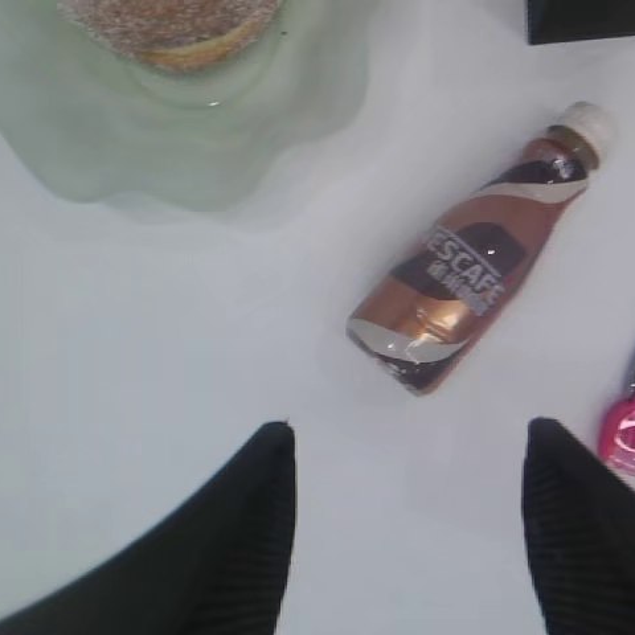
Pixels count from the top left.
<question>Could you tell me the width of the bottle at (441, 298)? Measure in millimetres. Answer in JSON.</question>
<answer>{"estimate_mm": 47}</answer>
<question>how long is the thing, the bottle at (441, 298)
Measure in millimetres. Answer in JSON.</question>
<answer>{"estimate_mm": 174}</answer>
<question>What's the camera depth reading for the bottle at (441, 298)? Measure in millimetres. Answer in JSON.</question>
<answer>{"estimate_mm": 302}</answer>
